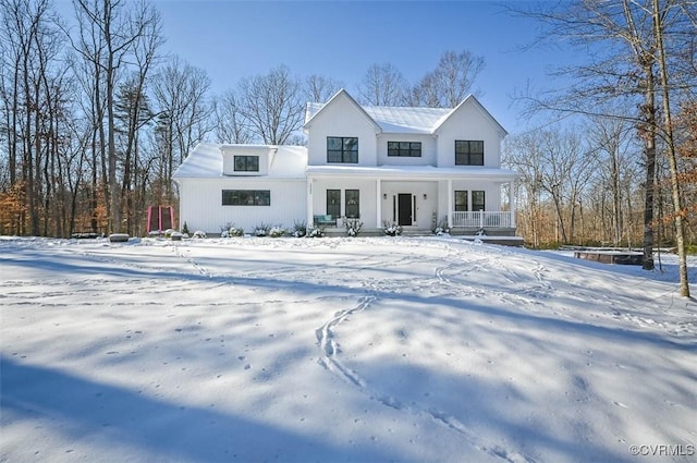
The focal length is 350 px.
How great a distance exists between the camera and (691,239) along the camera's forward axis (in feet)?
52.5

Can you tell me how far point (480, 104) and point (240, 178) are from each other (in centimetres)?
1259

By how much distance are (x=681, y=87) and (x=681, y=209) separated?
5.68ft

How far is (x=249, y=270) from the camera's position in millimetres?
5590

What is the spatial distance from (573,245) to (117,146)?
29.2 m

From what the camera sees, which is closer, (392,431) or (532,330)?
(392,431)

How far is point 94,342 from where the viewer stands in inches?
110

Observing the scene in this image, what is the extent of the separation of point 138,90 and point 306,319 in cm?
2393

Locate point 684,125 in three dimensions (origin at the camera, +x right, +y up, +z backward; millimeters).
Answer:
(4833, 1520, -5059)

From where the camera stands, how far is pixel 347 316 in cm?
363

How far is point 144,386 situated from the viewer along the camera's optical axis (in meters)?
2.31

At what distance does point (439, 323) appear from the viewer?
358cm

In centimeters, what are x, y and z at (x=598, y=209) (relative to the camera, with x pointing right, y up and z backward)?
(2388, 208, -3359)

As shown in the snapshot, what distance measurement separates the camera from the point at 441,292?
184 inches

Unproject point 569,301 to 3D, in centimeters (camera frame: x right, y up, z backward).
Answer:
(300, -95, -478)

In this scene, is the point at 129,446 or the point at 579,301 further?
the point at 579,301

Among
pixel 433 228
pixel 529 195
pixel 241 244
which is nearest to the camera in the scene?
pixel 241 244

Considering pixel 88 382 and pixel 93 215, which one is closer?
pixel 88 382

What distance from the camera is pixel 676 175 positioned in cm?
520

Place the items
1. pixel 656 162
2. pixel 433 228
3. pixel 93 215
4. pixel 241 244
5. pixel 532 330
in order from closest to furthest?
pixel 532 330
pixel 656 162
pixel 241 244
pixel 433 228
pixel 93 215

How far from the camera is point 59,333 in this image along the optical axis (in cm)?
289

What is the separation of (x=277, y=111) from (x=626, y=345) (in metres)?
28.4

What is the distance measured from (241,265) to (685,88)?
7.07 m
